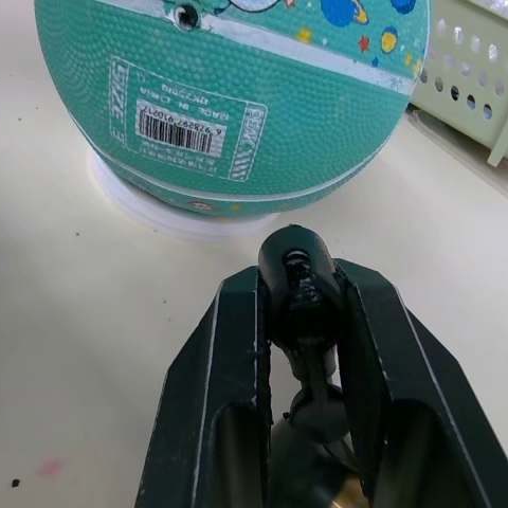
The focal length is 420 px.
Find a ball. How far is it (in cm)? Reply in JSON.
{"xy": [237, 106], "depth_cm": 12.5}
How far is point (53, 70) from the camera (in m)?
0.147
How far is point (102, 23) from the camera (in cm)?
11.8
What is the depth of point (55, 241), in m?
0.186
